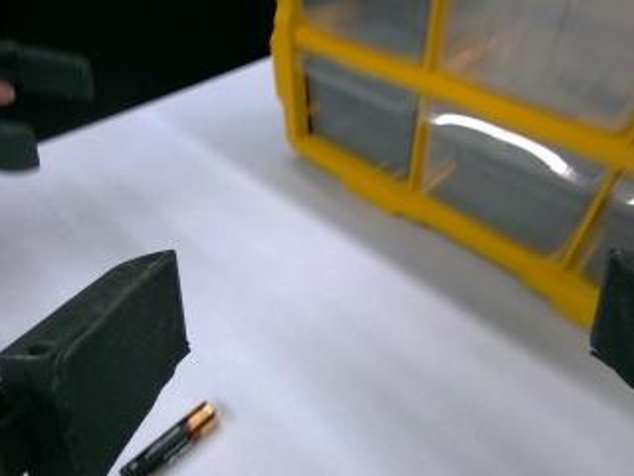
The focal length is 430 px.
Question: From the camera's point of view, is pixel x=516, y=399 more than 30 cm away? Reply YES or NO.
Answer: NO

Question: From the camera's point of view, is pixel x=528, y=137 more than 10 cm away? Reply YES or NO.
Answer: YES

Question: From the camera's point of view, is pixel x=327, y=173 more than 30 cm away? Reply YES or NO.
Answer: YES

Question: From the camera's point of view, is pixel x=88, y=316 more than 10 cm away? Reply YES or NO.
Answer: NO

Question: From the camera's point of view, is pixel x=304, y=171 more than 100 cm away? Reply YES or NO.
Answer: NO

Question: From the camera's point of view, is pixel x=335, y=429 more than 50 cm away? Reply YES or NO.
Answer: NO

